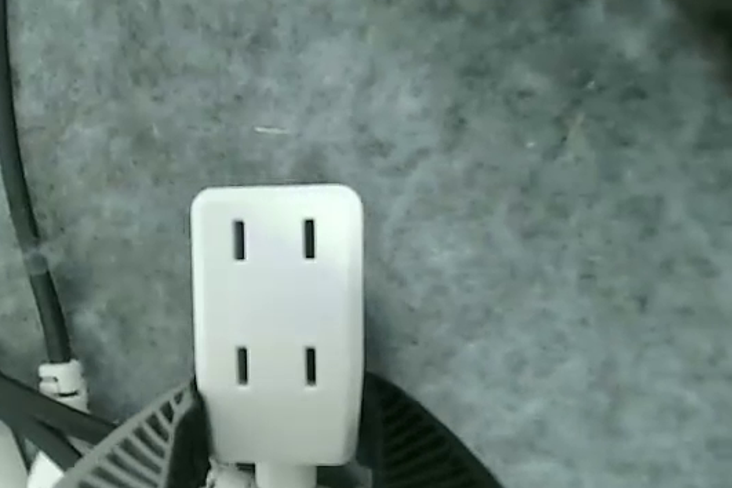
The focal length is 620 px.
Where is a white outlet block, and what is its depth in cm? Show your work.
Pixel: (276, 327)
Endpoints: (277, 186), (277, 465)
Size in the image = 465 - 186 = 279 px
True size ~ 4.9 cm
Distance from the camera = focal length * true size / size in the image = 620 * 4.9 / 279 = 10.9 cm
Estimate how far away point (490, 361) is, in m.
0.122
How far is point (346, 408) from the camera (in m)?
0.108
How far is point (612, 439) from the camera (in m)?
0.119
